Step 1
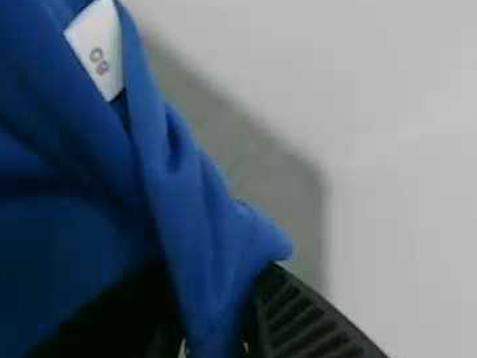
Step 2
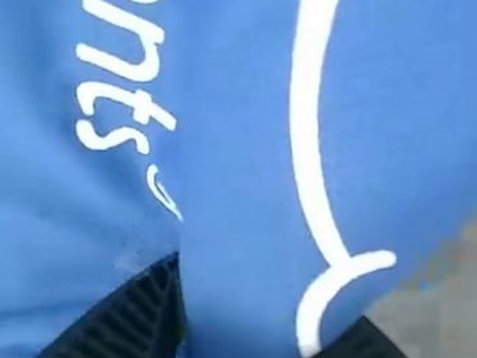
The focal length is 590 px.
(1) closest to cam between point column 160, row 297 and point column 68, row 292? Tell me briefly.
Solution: It's point column 160, row 297.
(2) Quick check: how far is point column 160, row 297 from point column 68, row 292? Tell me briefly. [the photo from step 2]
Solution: approx 47 millimeters
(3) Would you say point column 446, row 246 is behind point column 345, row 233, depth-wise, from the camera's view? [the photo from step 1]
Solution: no
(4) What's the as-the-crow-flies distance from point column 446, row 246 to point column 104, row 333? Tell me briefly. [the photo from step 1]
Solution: They're about 567 millimeters apart.
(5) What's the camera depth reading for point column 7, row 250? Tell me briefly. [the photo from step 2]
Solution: Its depth is about 146 millimeters.
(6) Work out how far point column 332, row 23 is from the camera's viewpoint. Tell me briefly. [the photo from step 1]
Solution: Close to 619 millimeters.
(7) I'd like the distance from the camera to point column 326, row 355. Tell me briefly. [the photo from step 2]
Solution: 98 millimeters from the camera.
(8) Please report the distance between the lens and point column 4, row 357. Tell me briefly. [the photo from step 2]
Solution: It's roughly 155 millimeters from the lens.
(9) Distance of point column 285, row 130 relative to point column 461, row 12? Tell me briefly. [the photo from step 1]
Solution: I'd say 250 millimeters.
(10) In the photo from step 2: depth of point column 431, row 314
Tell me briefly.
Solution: Estimated at 152 millimeters.
